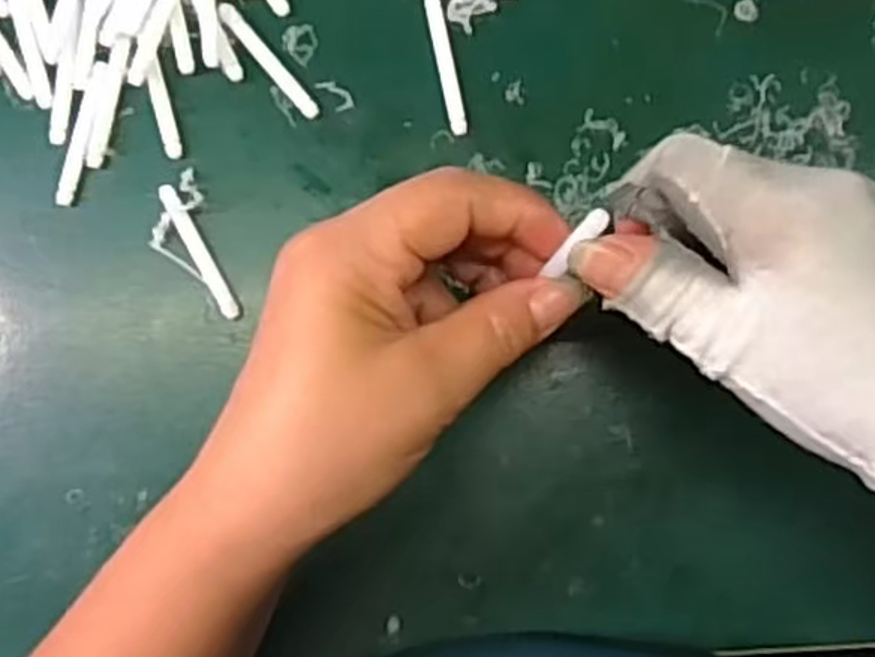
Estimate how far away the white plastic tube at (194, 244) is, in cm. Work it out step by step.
Endpoints: (165, 184), (230, 321)
True size ≈ 6.0 cm
Apparent size = √((230 − 165)² + (321 − 184)²) = 152 px
Focal length ≈ 980 px
Distance = focal length × true size ÷ apparent size = 980 × 6.0 ÷ 152 = 38.7 cm
